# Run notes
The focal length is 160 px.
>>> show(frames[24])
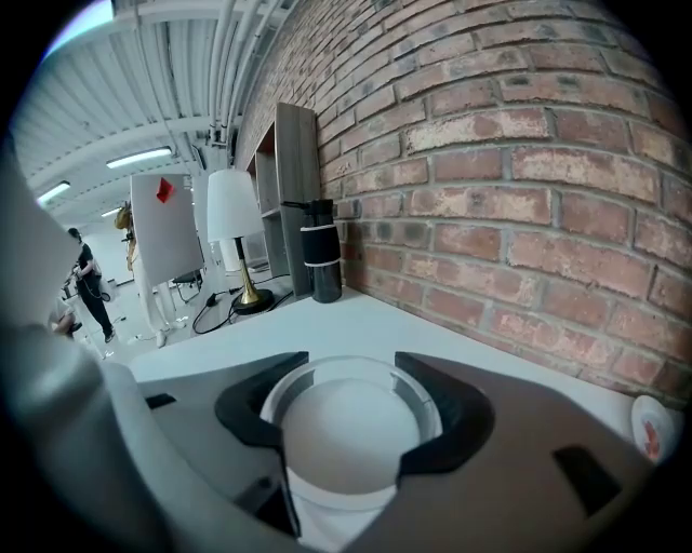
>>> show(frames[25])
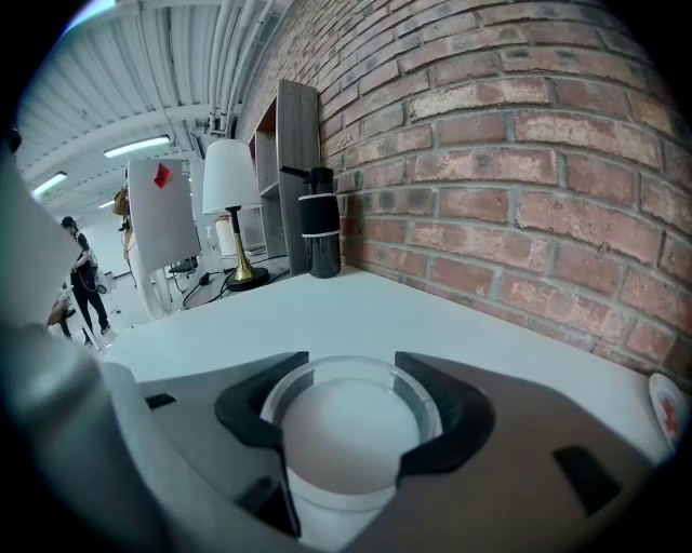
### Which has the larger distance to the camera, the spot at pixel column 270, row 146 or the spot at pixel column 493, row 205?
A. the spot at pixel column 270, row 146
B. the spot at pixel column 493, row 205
A.

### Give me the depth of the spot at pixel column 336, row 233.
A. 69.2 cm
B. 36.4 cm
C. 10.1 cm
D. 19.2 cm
B.

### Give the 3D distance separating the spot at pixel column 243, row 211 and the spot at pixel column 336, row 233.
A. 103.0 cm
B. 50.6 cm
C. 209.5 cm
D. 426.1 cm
A.

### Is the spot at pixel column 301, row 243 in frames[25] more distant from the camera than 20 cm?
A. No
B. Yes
B.

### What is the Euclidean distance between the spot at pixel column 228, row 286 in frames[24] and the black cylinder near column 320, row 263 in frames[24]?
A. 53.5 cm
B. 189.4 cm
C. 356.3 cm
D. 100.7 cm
A.

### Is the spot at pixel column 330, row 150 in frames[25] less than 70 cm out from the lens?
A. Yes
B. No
A.

